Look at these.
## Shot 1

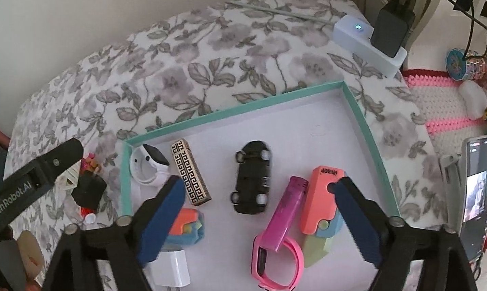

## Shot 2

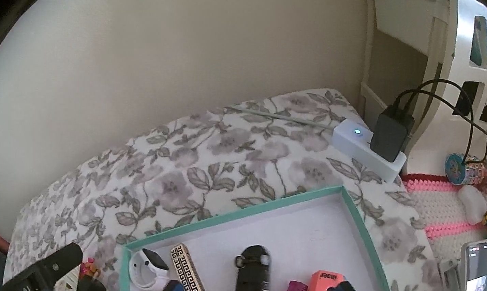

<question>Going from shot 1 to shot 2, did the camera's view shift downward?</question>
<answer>No.</answer>
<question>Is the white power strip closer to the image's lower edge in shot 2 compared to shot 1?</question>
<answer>Yes.</answer>
